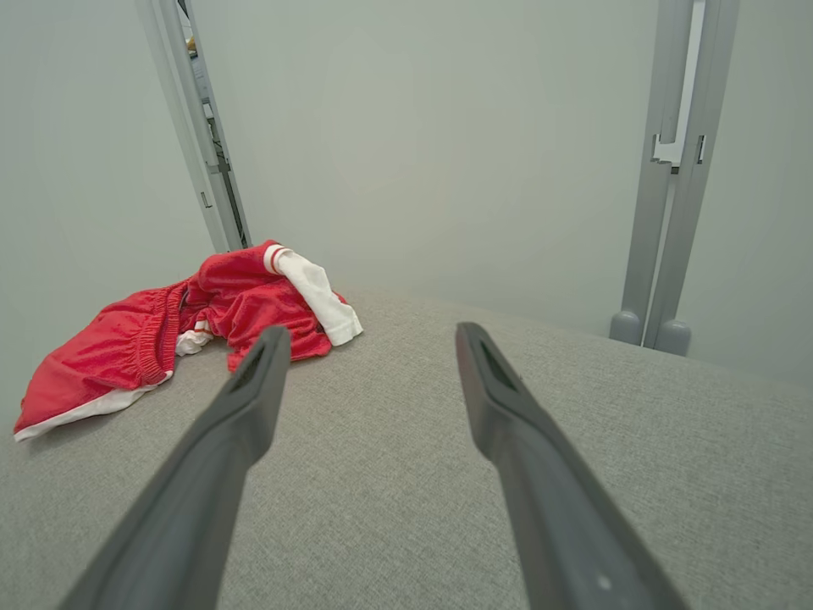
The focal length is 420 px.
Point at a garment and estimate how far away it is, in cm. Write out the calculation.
Position in the image: (257, 289)
Endpoints: (36, 370), (330, 287)
Size in pixels = √((330 - 36)² + (370 - 287)²) = 305 px
Actual size ≈ 30.0 cm
Depth = focal length · actual size / size in pixels = 420 · 30.0 / 305 = 41.3 cm
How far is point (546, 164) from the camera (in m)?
0.650
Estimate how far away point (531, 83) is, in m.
0.615
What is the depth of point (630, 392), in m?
0.315
